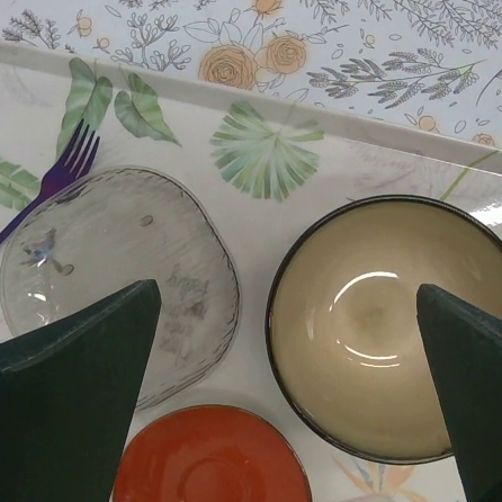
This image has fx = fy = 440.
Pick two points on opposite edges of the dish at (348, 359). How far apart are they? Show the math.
True size: about 12.7 cm
Opposite edges: (316, 431), (463, 213)
Size in the image = sqrt((463 - 316)^2 + (431 - 213)^2) = 263 px
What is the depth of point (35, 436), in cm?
7.9
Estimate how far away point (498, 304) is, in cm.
21.7
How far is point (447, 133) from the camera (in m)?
0.286
